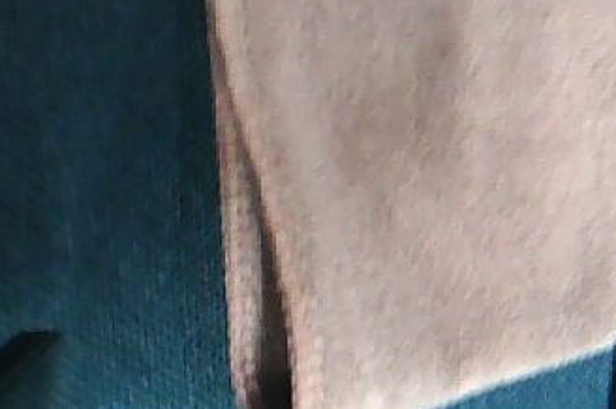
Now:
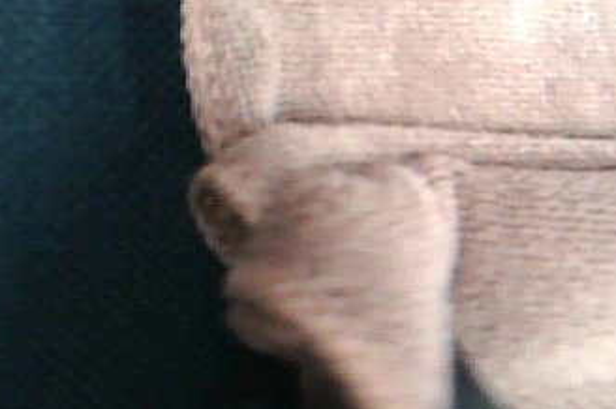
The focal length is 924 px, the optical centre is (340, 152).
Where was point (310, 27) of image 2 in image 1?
out of view
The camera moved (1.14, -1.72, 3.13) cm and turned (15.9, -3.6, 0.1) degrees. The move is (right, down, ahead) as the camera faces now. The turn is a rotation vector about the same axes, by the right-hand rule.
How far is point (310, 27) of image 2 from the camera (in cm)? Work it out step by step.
In image 1: out of view, so can't triangulate
Depth ~ 12.5 cm
